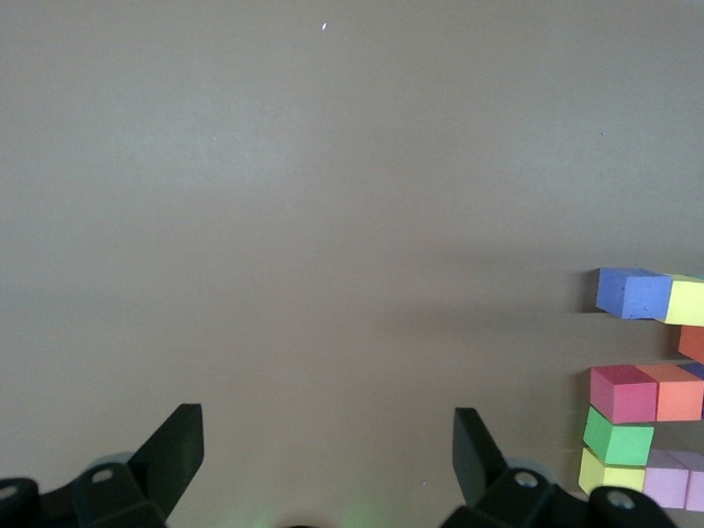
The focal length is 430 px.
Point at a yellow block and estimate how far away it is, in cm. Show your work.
Position in the image: (685, 310)
Edge pixels: (683, 323), (686, 276)
Size in pixels = sqrt((686 - 683)**2 + (323 - 276)**2) = 47 px
Physical size ~ 6.3 cm
Depth = focal length * physical size / size in pixels = 430 * 6.3 / 47 = 57.6 cm
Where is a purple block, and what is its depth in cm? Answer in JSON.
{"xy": [666, 475], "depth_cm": 61.0}
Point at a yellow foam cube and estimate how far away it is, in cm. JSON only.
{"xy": [597, 473], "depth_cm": 62.7}
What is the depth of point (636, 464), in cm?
60.4
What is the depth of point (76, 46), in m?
0.559
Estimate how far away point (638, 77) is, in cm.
56.8
